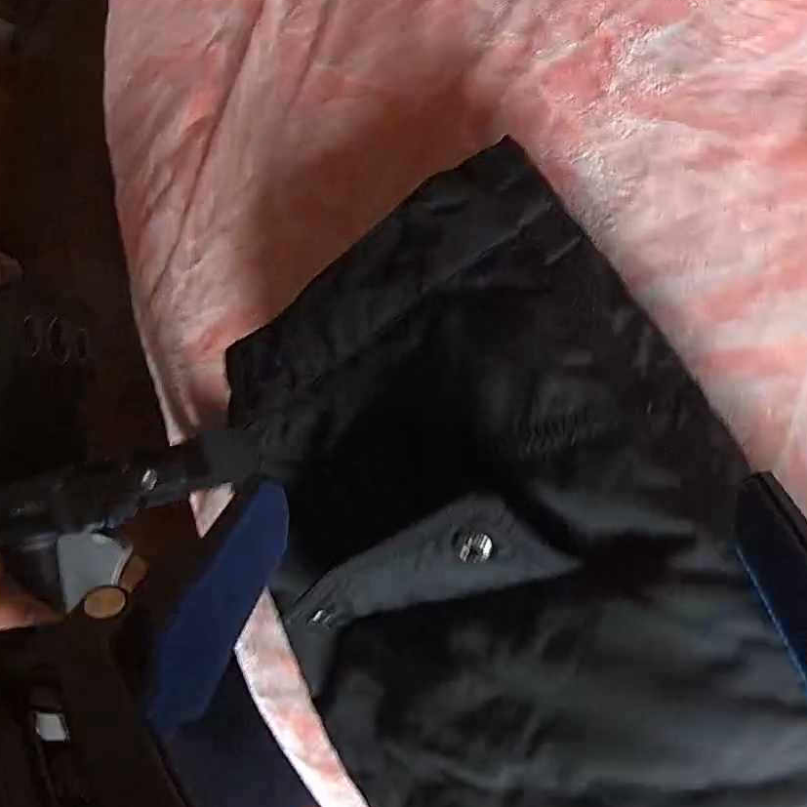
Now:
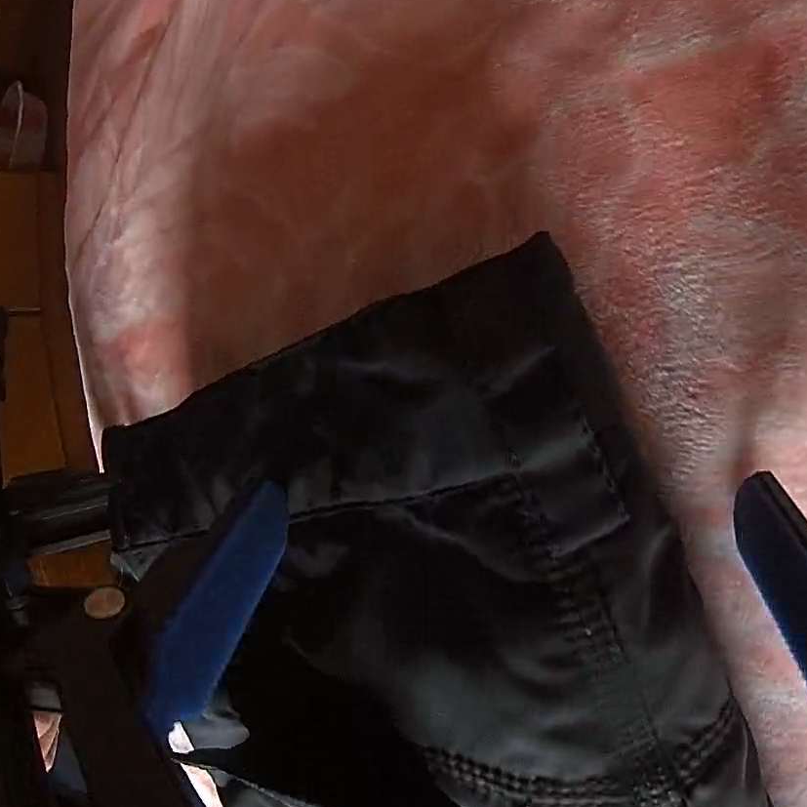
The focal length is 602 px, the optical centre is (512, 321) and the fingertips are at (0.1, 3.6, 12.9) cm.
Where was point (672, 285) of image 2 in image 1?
[583, 166]
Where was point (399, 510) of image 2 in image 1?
[456, 279]
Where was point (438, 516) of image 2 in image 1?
[483, 268]
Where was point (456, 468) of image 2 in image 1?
[488, 239]
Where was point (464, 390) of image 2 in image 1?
[485, 198]
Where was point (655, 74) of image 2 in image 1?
[552, 67]
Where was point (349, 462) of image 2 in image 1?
[426, 264]
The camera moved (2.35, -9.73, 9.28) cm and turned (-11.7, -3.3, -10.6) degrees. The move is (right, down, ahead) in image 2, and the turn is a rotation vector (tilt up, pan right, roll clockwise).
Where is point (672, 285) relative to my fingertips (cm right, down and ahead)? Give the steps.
In image 1: (583, 166)
Lens distortion: small
With the camera's turn undone = (583, 166) rotated by (11.7, 3.3, 10.6) degrees = (667, 45)
Disparity in y = 45 - 285 = -240 px
Pixels from centre = 45 - 321 = -276 px
Depth = (focal length · move down - pixels from centre · move ahead) / disparity = (602 · (-9.73) - (-276) · 9.28) / (-240) = (-5857.46 - (-2561.28)) / (-240) = -3296.18 / (-240) = 13.7 cm
Right of the camera ≈ 3.8 cm
Down from the camera ≈ -0.9 cm
From the fingertips = (right, down, depth) - fingertips = (3.8, -0.9, 13.7) - (0.1, 3.6, 12.9) = (3.7, -4.5, 0.8) cm
Is that point where the fingertips would close? no
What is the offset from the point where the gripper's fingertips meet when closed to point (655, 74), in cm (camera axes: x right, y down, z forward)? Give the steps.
In image 1: (552, 67)
Lens distortion: too large to triangulate
Depth by eye ≈ 12.8 cm
Right of the camera ≈ 3.3 cm
Down from the camera ≈ -5.7 cm
From the fingertips = (right, down, depth) - fingertips = (3.3, -5.7, 12.8) - (0.1, 3.6, 12.9) = (3.2, -9.3, -0.1) cm
Is that point where the fingertips would close? no
